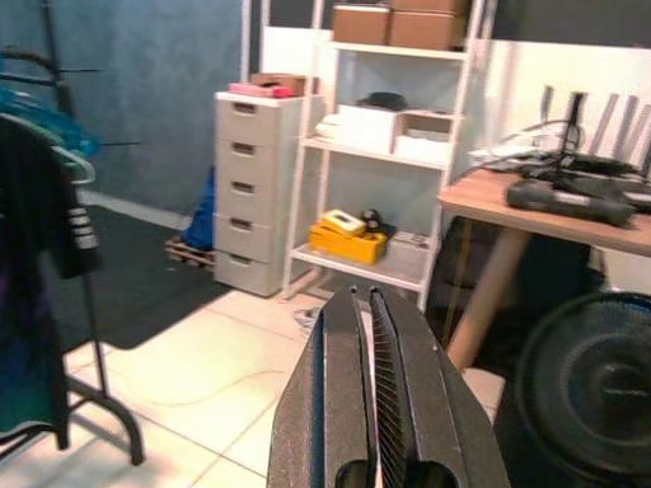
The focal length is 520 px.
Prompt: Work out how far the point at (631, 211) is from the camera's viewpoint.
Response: around 879 mm

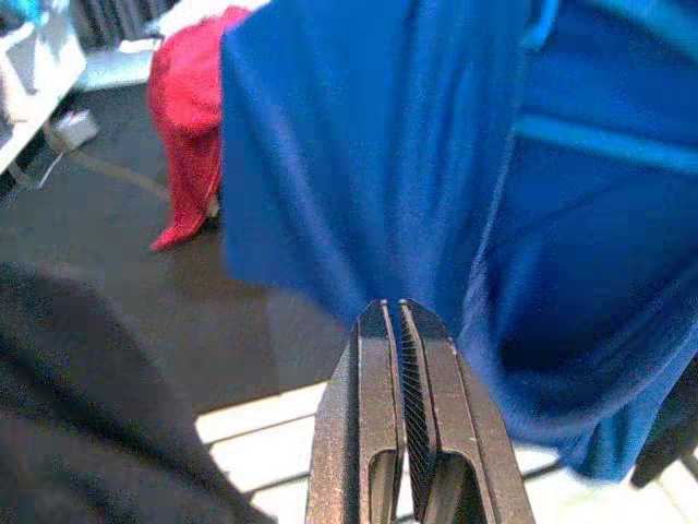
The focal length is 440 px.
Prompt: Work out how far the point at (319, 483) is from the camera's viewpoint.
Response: around 67 mm

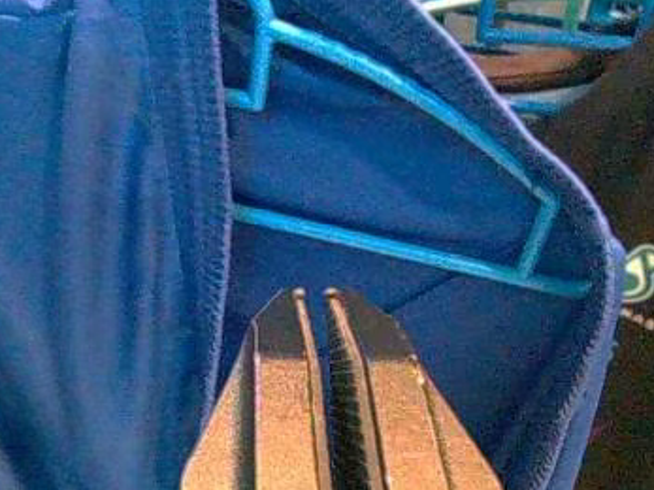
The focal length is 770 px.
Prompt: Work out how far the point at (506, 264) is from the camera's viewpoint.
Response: around 265 mm

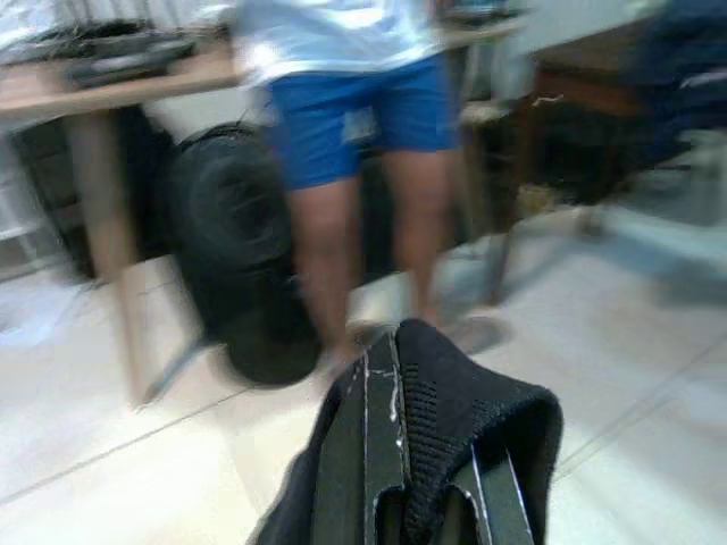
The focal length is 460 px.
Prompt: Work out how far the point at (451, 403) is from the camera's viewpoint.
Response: around 74 mm

